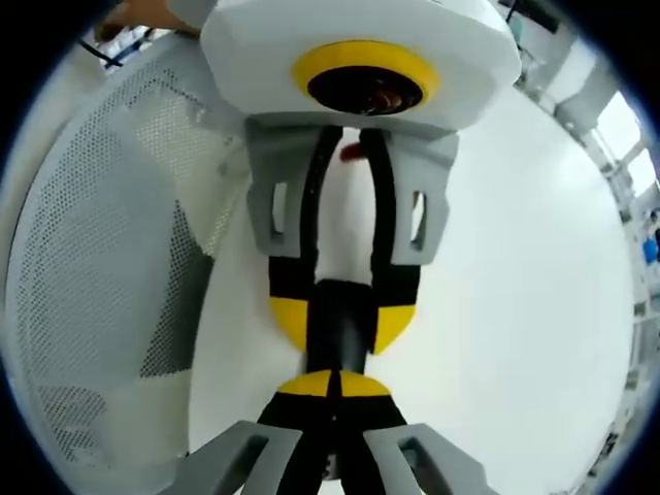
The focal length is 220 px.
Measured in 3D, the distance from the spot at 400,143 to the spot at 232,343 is 16.5 centimeters.
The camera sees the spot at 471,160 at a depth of 19.3 centimeters.
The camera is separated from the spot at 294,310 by 11.8 centimeters.
